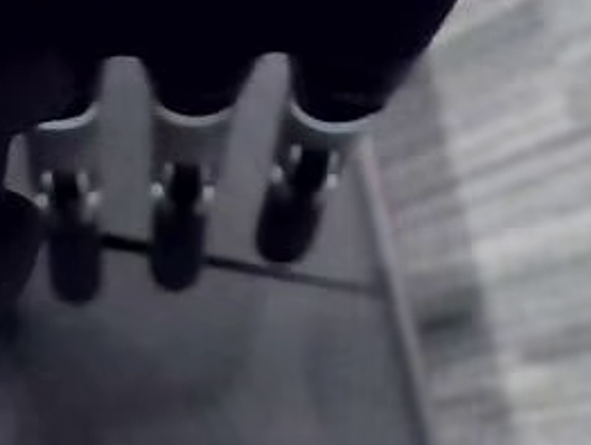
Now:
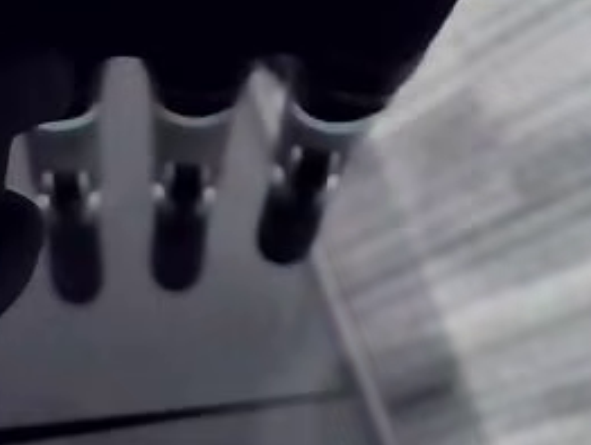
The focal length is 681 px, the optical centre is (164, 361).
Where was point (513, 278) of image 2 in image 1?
[549, 208]
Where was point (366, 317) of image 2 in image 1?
[402, 234]
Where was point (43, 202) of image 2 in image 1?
on the gripper
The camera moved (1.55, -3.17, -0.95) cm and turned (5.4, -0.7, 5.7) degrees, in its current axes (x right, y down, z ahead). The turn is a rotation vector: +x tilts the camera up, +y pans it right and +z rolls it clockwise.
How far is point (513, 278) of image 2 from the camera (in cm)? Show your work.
Match in image 1: (549, 208)
Lens distortion: small
Without the rotation = (549, 208) rotated by (-5.4, 0.7, -5.7) degrees = (539, 236)
Disparity in y = 236 − 278 = -42 px
Pixels from centre = 236 − 361 = -125 px
Depth = (focal length × move down − pixels from centre × move ahead) / disparity = (681 × (-3.17) − (-125) × (-0.95)) / (-42) = (-2158.77 − 118.75) / (-42) = -2277.52 / (-42) = 54.2 cm
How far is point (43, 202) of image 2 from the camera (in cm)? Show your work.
Match in image 1: it moves with the camera, so can't triangulate
Estimated depth ≈ 14.1 cm
